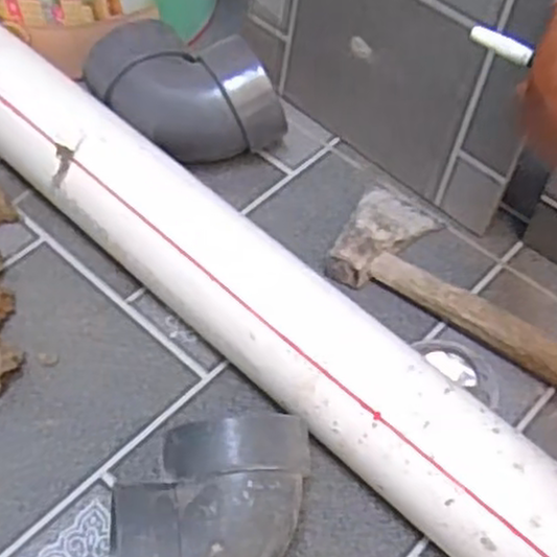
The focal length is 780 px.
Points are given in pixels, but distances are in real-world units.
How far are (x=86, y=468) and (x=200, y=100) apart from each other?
314mm

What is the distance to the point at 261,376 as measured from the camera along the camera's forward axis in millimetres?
530

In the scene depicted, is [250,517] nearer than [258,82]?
Yes

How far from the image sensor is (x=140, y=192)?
0.59 metres

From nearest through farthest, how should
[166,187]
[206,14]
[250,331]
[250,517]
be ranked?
[250,517] < [250,331] < [166,187] < [206,14]

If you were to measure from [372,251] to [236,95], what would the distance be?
0.563 ft

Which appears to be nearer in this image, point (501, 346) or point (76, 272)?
point (501, 346)

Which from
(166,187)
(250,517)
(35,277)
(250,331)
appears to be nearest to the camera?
(250,517)

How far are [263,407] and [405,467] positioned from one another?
13.9cm

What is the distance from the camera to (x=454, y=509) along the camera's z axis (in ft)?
1.49

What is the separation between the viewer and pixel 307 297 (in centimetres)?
53.3

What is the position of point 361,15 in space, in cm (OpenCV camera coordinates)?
(7.0, -22.2, 66.3)

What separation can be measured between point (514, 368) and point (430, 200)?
176 millimetres

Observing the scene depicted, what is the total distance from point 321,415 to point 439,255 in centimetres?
21.7

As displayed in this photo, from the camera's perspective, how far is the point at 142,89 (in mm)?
683

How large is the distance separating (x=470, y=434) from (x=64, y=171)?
0.37m

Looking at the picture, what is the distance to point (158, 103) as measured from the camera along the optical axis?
682 millimetres

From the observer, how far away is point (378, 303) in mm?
630

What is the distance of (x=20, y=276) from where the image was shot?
2.139ft

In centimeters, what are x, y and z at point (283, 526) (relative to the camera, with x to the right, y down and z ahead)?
(0.3, 14.9, 46.5)

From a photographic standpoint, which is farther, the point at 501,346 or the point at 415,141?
the point at 415,141

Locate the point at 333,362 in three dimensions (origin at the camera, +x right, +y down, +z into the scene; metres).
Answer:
(0.036, 0.054, 0.502)

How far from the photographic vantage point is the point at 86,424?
0.57 m
